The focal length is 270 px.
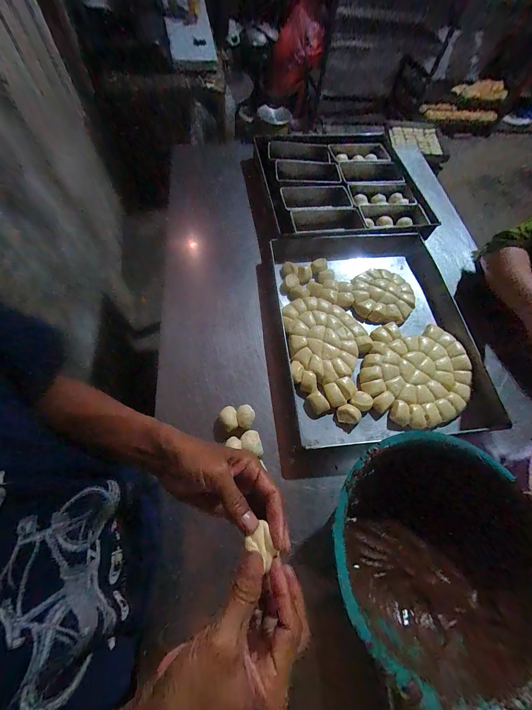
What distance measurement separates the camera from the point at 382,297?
2.177 ft

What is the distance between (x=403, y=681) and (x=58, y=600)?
1.211 feet

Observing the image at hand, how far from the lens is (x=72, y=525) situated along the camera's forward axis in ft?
0.83

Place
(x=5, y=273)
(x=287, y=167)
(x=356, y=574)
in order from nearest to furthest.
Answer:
1. (x=5, y=273)
2. (x=356, y=574)
3. (x=287, y=167)

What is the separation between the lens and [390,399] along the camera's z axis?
55.5 centimetres

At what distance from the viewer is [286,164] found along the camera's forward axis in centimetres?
84.3

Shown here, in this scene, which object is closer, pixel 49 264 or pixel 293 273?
pixel 49 264

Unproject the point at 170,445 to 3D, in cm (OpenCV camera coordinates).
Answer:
(-10.2, 9.7, 29.0)

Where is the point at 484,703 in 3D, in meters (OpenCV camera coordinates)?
(0.240, 0.383, 0.298)

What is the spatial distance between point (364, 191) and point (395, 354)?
0.55 meters

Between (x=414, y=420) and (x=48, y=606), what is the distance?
22.74 inches

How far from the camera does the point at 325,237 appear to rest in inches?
27.71

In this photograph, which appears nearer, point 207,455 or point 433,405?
point 207,455

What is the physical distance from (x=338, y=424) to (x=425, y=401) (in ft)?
0.61

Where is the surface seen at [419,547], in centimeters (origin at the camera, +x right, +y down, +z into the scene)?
(24.9, 31.2, 43.9)

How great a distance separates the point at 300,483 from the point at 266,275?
68.9cm

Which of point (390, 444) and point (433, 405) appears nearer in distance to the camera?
point (390, 444)

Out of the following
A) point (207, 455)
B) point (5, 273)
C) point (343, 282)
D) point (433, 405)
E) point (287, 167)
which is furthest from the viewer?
point (287, 167)

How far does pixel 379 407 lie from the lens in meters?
0.55

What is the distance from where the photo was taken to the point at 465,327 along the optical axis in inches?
25.54

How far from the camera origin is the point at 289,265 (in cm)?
68.7

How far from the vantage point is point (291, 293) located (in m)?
0.67
